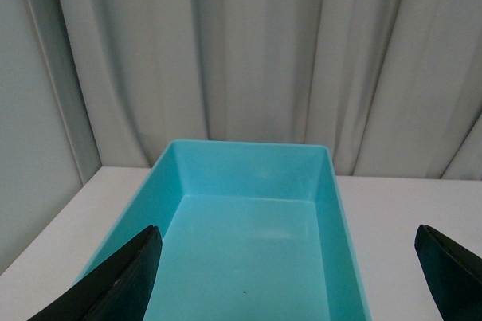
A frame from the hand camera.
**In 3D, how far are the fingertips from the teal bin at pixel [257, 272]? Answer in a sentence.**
Measured at the fingertips, my distance to the teal bin at pixel [257, 272] is 12.5 in.

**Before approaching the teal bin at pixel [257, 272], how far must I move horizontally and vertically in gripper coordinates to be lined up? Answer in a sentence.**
To line the gripper up with the teal bin at pixel [257, 272] in its own frame, it should move 0.2 in to the left and 9.8 in down.

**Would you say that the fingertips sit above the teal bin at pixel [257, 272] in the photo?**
Yes.

